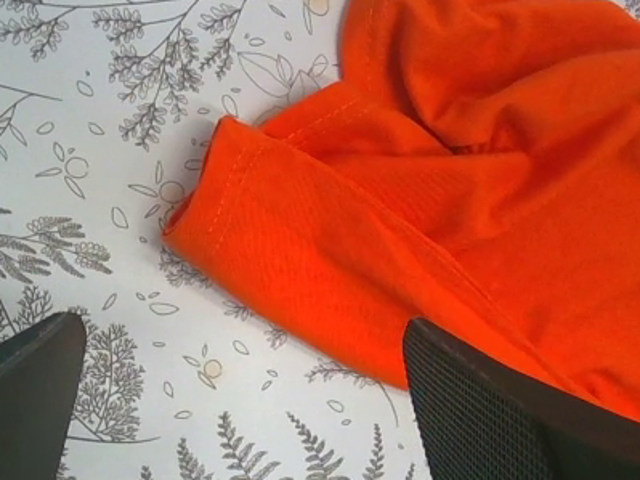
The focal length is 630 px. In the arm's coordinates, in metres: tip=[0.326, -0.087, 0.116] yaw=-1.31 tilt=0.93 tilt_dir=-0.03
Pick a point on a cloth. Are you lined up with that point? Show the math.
Cloth: at (522, 172)
Where the gripper would land if lowered straight down: (149, 300)
Offset right in the image ≈ 0.163 m
Offset up in the image ≈ 0.055 m
Image right, in the arm's axes = (cos(yaw), sin(yaw)) = (cos(-1.31), sin(-1.31)) = (0.258, -0.966)
Image up, in the arm's axes = (-sin(yaw), cos(yaw)) = (0.966, 0.258)
Move = offset right * image right + offset up * image up = 0.163 * (0.258, -0.966) + 0.055 * (0.966, 0.258) = (0.095, -0.143) m
Goal = tip + move = (0.326, -0.087) + (0.095, -0.143) = (0.421, -0.230) m
Length of the move = sqrt(0.095^2 + (-0.143)^2) = 0.172 m
Lined up (within 0.02 m)? 0.172 >= 0.02, so no
